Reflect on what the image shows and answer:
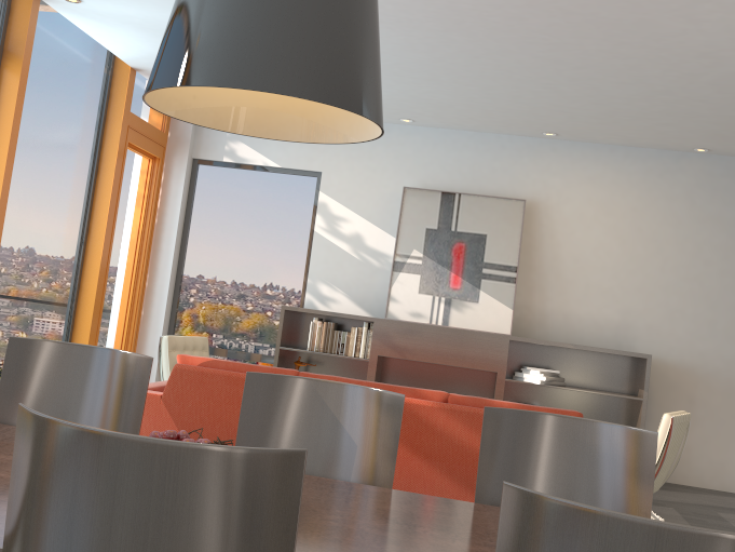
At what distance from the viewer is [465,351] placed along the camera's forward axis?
350 inches

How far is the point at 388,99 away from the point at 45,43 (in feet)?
10.0

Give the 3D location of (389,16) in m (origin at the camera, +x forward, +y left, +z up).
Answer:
(6.27, -0.14, 1.72)

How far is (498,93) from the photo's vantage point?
7978 millimetres

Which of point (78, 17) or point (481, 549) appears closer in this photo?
point (481, 549)

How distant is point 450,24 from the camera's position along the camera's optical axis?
628 cm

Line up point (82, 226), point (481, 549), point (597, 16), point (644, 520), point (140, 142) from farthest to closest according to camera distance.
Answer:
point (140, 142) > point (82, 226) > point (597, 16) > point (481, 549) > point (644, 520)

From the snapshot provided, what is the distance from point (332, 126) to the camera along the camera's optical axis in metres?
2.44

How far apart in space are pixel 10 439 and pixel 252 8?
141 cm

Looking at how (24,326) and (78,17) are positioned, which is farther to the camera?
(24,326)

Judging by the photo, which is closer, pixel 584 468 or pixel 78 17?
pixel 584 468

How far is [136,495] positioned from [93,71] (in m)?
7.54

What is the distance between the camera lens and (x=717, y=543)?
1.26 meters

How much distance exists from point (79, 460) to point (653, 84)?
6.54 meters

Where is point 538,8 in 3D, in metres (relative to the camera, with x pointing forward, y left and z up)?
(5.77, -1.03, 1.62)

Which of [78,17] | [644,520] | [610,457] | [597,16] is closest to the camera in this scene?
[644,520]

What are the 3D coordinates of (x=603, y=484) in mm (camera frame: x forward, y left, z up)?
(2777, -663, -584)

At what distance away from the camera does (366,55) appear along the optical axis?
2.09m

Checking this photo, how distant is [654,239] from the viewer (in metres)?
9.41

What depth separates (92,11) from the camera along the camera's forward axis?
22.8 feet

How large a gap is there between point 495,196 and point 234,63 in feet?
25.7

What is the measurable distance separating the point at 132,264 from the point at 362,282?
92.1 inches

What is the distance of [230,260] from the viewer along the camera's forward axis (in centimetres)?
996
